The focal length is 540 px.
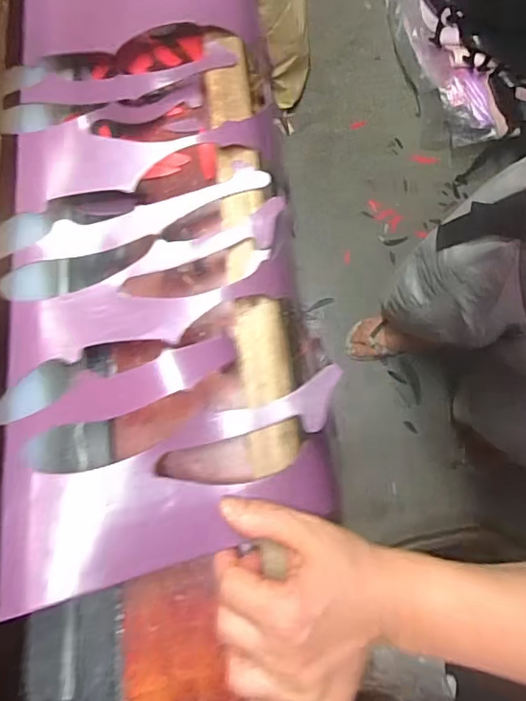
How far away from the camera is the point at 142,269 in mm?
379

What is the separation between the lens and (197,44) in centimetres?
43.5

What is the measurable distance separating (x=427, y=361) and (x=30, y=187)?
3.257 ft

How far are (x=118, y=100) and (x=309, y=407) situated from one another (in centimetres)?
28.6

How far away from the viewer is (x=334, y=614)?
331mm

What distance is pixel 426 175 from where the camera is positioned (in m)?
1.330

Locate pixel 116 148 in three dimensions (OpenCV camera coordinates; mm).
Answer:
(-109, -156, 380)

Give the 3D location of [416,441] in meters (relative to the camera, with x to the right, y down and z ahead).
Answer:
(0.341, 0.169, 1.245)

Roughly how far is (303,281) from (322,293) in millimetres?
54

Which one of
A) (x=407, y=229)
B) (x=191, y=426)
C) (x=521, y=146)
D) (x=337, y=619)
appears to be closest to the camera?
(x=337, y=619)

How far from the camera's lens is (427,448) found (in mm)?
1243

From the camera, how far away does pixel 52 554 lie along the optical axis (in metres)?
0.342

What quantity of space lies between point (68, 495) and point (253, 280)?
0.170 meters

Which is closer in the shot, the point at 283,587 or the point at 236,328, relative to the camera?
the point at 283,587

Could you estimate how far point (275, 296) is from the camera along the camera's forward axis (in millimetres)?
385

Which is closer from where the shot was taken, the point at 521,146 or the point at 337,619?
the point at 337,619

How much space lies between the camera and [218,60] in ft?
1.361

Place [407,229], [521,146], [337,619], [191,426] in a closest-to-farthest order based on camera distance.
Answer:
[337,619] → [191,426] → [521,146] → [407,229]

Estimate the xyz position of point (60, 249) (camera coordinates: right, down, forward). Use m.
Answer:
(-0.139, -0.077, 0.373)

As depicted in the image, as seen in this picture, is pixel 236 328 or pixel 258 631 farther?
pixel 236 328

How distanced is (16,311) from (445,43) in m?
1.241

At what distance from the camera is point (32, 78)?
393mm

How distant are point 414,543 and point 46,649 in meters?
0.795
